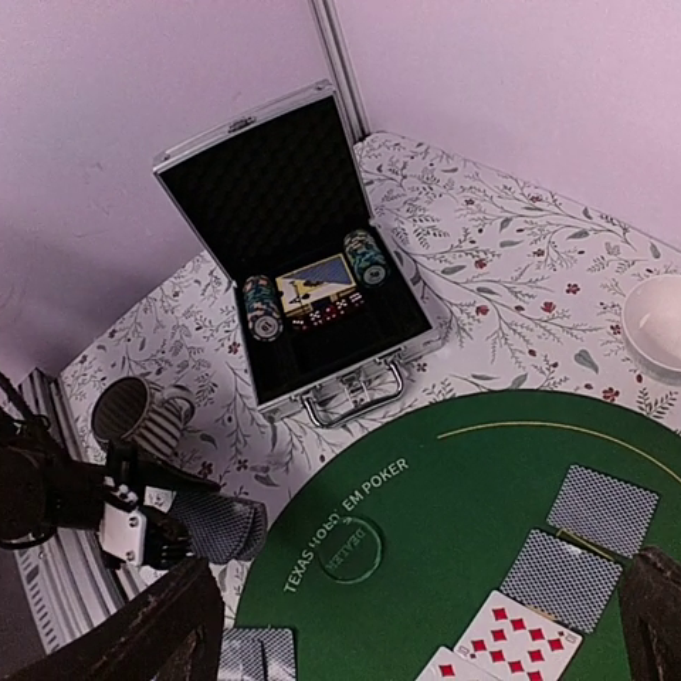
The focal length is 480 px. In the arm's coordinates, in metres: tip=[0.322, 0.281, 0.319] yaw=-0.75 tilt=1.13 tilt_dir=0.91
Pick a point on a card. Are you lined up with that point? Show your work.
Card: pixel (508, 641)
Spot straight below the gripper: (492, 643)
Error right in the picture ≈ 0.013 m
Error up in the picture ≈ 0.000 m
Picture right, in the arm's axes = (cos(yaw), sin(yaw)) = (cos(-0.75), sin(-0.75)) = (0.732, -0.682)
Picture up, in the arm's axes = (-sin(yaw), cos(yaw)) = (0.682, 0.732)
Move = error right × picture right + error up × picture up = 0.013 × (0.732, -0.682) + 0.000 × (0.682, 0.732) = (0.010, -0.009) m
Target = tip + move = (0.322, 0.281) + (0.010, -0.009) = (0.332, 0.272) m
Distance to move = √(0.010² + (-0.009)²) = 0.013 m
Lined up (within 0.02 m)? 0.013 < 0.02, so yes
